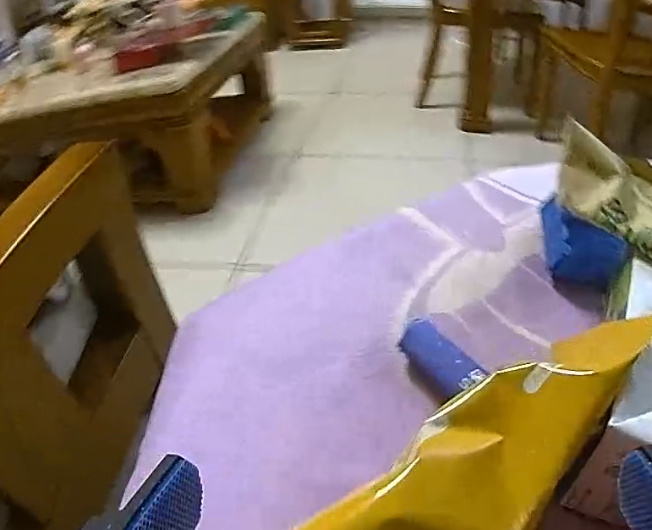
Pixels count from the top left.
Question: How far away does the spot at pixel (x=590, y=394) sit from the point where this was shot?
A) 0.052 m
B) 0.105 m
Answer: B)

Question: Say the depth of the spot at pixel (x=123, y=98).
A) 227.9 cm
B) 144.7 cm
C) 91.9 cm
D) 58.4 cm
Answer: B)

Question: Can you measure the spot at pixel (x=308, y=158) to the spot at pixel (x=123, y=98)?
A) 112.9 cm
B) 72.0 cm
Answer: B)

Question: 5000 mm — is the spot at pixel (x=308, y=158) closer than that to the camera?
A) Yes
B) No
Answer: A)

